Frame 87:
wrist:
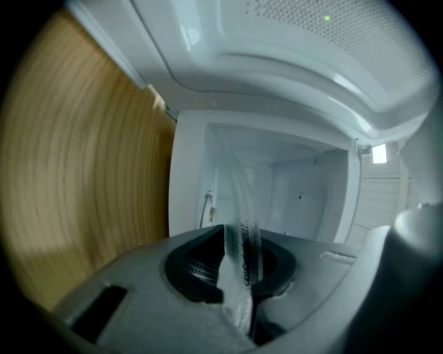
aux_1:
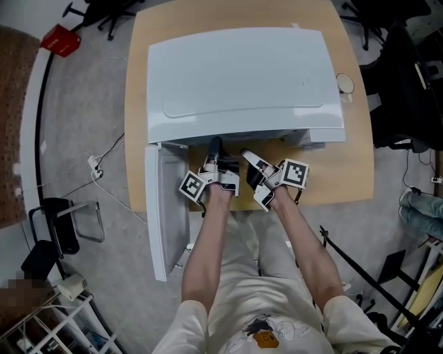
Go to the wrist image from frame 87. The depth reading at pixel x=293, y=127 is 8 cm.
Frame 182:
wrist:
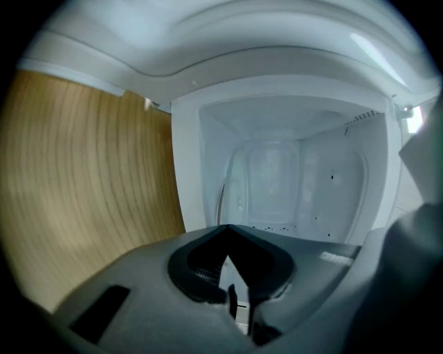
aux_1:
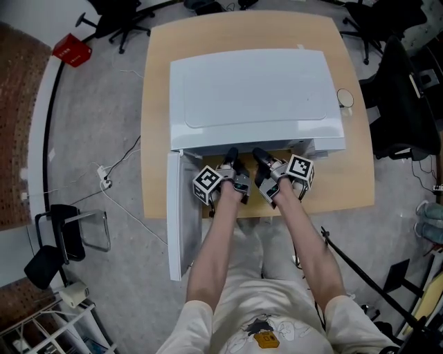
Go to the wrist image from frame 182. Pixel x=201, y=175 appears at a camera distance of 7 cm.
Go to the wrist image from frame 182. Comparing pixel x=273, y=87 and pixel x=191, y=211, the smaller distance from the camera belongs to pixel x=273, y=87.
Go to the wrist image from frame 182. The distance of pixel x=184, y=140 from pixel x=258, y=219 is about 29 cm.
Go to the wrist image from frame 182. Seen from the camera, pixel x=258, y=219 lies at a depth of 28 cm.
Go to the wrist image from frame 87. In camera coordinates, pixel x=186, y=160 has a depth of 8 cm.
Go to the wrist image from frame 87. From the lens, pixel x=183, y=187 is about 8 cm away.
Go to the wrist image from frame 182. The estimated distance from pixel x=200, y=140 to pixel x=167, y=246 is 8 cm.
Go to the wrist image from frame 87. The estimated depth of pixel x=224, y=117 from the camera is 8 cm.
